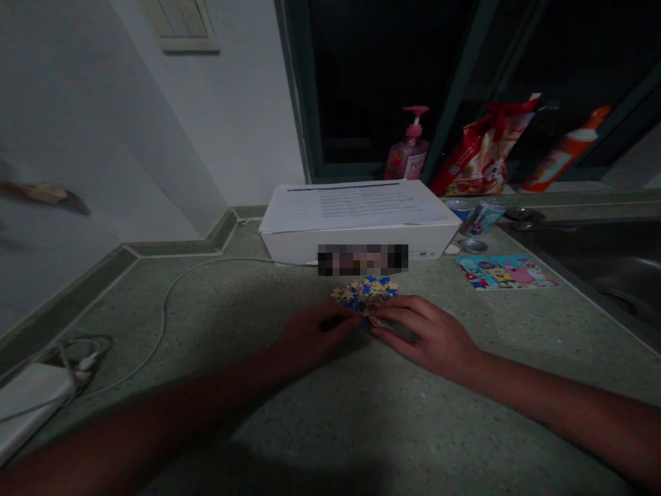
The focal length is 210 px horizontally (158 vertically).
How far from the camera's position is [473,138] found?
485 millimetres

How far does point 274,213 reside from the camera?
1.318 ft

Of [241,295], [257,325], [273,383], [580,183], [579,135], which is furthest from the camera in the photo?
[580,183]

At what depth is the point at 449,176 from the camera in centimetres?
54.1

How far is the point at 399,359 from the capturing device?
0.291 meters

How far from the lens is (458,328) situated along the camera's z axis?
9.83 inches

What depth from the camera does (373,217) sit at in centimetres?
37.8

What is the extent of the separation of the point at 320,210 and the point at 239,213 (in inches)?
11.97

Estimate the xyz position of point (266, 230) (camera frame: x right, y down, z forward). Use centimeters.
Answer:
(-10.6, -3.9, 35.9)

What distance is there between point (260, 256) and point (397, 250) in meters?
0.296

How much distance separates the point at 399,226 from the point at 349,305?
0.639 ft

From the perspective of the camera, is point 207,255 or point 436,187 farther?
point 436,187

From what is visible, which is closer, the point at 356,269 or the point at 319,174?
the point at 356,269

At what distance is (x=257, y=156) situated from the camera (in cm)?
52.7

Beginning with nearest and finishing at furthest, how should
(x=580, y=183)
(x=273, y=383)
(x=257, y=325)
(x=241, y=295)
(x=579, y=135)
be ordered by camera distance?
(x=273, y=383)
(x=257, y=325)
(x=241, y=295)
(x=579, y=135)
(x=580, y=183)

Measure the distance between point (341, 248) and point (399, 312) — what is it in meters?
0.186

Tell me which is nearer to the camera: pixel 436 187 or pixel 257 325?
pixel 257 325

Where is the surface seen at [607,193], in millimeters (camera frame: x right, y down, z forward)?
(836, -217, 615)

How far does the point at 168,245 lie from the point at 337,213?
0.379 meters

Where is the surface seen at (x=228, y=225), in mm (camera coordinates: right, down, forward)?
(-258, -77, 550)

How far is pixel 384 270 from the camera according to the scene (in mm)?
399

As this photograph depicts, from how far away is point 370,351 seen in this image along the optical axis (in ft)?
1.000

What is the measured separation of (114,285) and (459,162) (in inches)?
33.13
